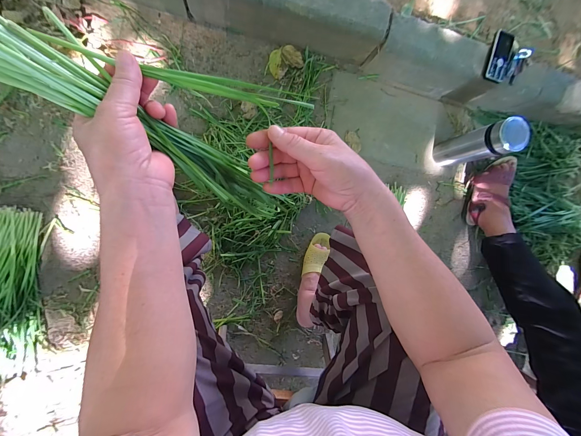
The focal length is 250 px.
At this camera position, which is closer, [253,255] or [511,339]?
[253,255]

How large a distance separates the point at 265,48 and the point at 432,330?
30.91 inches

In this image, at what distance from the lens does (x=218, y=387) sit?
1.036 feet

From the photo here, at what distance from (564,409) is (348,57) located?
106.4cm

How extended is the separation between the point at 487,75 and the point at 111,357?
3.278ft

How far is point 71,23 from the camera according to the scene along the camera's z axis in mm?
619

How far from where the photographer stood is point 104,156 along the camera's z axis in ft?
0.661

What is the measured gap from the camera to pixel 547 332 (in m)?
0.625

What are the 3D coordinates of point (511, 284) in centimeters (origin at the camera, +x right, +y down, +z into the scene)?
(60.7, 18.3, 69.7)

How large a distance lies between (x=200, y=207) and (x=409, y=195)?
0.653 meters

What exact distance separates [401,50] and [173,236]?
749mm

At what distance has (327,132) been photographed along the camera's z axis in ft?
0.935

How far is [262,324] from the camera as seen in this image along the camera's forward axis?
75.7cm

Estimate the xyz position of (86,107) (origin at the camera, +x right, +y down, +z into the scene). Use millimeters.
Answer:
(-177, -96, 220)

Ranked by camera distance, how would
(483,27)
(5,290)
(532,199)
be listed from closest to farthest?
(5,290) → (483,27) → (532,199)

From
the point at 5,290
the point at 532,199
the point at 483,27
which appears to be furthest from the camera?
the point at 532,199

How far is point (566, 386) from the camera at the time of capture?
1.961ft

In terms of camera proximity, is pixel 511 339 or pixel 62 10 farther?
pixel 511 339

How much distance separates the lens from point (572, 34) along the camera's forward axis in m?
0.846

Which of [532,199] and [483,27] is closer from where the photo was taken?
[483,27]

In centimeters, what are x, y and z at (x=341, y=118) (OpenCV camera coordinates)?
(15.6, -30.3, 77.0)

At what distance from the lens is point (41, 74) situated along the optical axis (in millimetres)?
197

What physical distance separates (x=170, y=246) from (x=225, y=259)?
49.5 centimetres
